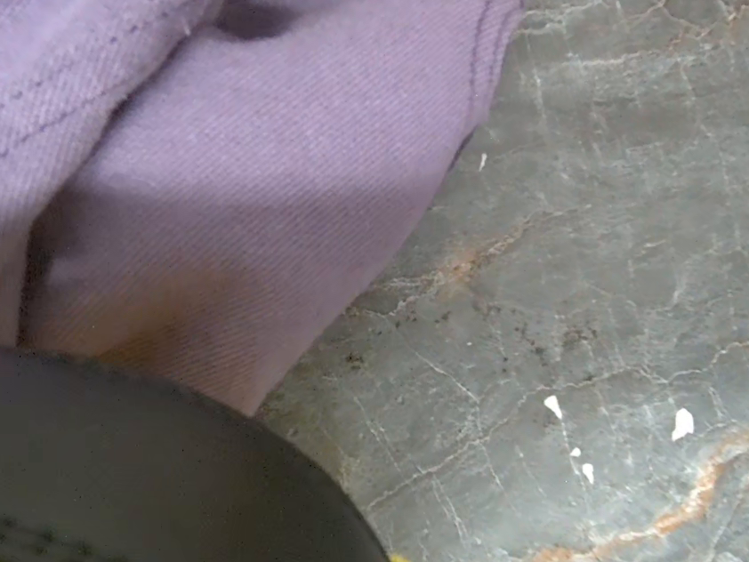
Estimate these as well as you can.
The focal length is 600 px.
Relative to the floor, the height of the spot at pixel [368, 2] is seven centimetres.
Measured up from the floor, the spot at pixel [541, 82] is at zero centimetres.
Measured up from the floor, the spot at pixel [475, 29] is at six centimetres.
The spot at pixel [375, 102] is seven centimetres above the floor.
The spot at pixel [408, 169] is seven centimetres above the floor.
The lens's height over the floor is twenty-one centimetres.
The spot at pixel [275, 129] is eight centimetres above the floor.
